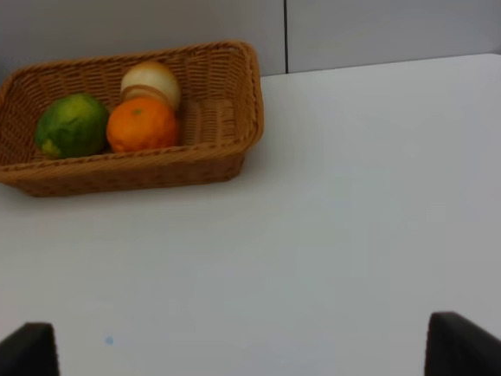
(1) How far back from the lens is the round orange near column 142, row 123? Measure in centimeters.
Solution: ~53.0cm
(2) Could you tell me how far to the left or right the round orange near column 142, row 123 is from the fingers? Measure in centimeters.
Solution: 8.4cm to the left
